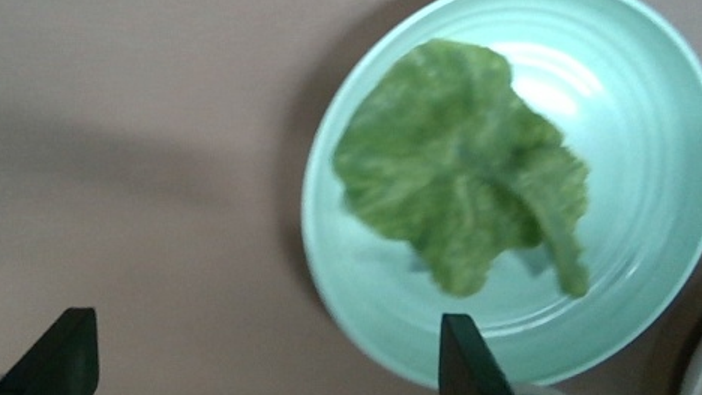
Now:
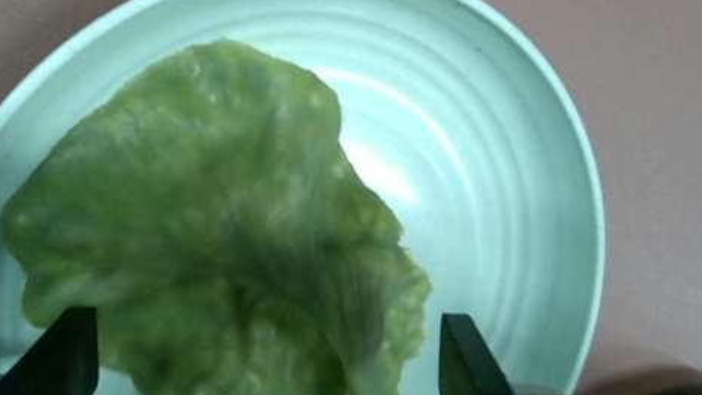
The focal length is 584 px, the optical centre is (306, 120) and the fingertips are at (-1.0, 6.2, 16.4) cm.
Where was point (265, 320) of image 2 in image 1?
[484, 198]
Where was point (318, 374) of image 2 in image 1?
[522, 228]
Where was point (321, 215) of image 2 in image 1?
[509, 133]
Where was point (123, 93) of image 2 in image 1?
[382, 81]
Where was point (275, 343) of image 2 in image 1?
[492, 211]
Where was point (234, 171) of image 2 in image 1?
[453, 115]
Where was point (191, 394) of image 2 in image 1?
[447, 244]
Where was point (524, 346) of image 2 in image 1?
[668, 210]
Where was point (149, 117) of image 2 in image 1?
[397, 92]
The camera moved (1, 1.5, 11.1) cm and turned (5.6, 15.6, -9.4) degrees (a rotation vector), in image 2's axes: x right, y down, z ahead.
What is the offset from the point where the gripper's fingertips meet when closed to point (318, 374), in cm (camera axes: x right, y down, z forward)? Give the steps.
In image 1: (522, 228)
Lens distortion: small
Corrected for the turn = (522, 228) rotated by (-5.6, -15.6, 9.4) degrees = (334, 301)
Shift in y = 301 - 374 = -73 px
Pixels from centre = 301 - 120 = 181 px
Depth = (focal length · move down - pixels from centre · move ahead) / shift = (584 · 1.5 - 181 · 11.1) / (-73) = (876 - 2009.1) / (-73) = -1133.1 / (-73) = 15.5 cm
Right of the camera = (x - centre x) · depth / focal length = (318 - 306) · 15.5 / 584 = 0.3 cm
Down from the camera = (y - centre y) · depth / focal length = (374 - 120) · 15.5 / 584 = 6.7 cm
Offset = (right, down, depth) - fingertips = (0.3, 6.7, 15.5) - (-1.0, 6.2, 16.4) = (1.3, 0.5, -0.9) cm
Would closing now pinch that exact spot? yes
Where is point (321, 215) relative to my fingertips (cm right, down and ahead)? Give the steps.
In image 1: (509, 133)
Lens distortion: small, but the point shifts too little to triangulate reliably
Estimated depth ≈ 15.4 cm
Right of the camera = (x - centre x) · depth / focal length = (321 - 306) · 15.4 / 584 = 0.4 cm
Down from the camera = (y - centre y) · depth / focal length = (215 - 120) · 15.4 / 584 = 2.5 cm
Offset = (right, down, depth) - fingertips = (0.4, 2.5, 15.4) - (-1.0, 6.2, 16.4) = (1.4, -3.7, -1.0) cm
Would closing now pinch that exact spot? no
